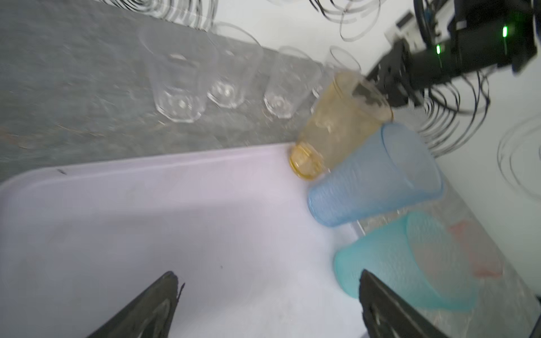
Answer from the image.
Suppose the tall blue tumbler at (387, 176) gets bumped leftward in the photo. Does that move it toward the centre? yes
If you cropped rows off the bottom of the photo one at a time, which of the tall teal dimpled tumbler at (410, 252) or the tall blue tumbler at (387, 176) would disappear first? the tall teal dimpled tumbler
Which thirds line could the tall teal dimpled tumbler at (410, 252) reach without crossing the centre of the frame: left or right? right
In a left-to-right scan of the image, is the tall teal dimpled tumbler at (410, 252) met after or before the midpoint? after
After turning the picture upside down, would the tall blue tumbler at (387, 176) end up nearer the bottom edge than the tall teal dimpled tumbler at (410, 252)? yes
